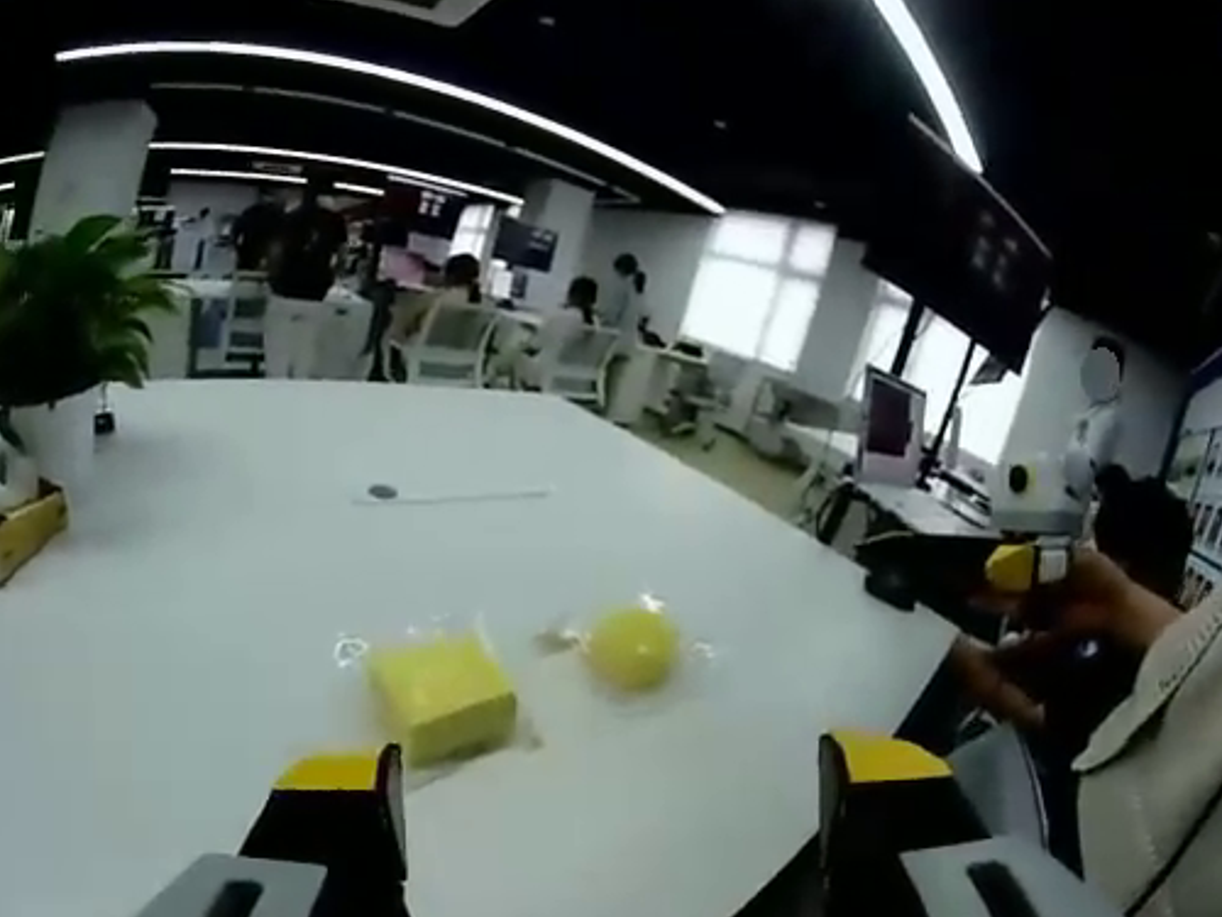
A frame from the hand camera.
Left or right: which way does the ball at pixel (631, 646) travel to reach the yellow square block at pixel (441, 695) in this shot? left
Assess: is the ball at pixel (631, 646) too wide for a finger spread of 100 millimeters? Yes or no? no
